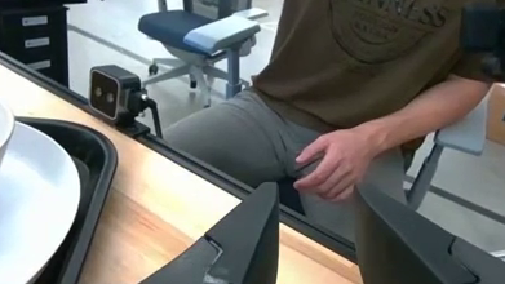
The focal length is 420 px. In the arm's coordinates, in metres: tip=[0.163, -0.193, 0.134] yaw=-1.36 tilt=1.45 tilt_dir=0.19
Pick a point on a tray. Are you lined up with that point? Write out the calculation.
Tray: at (87, 145)
Spot straight below the gripper: below the picture
Error right in the picture ≈ -0.151 m
Error up in the picture ≈ 0.226 m
Picture right, in the arm's axes = (cos(yaw), sin(yaw)) = (cos(-1.36), sin(-1.36)) = (0.209, -0.978)
Picture up, in the arm's axes = (-sin(yaw), cos(yaw)) = (0.978, 0.209)
Move = error right × picture right + error up × picture up = -0.151 × (0.209, -0.978) + 0.226 × (0.978, 0.209) = (0.189, 0.195) m
Goal = tip + move = (0.163, -0.193) + (0.189, 0.195) = (0.352, 0.002) m
Distance to move = √(0.189² + 0.195²) = 0.272 m
Lined up (within 0.02 m)? 0.272 ≥ 0.02, so no
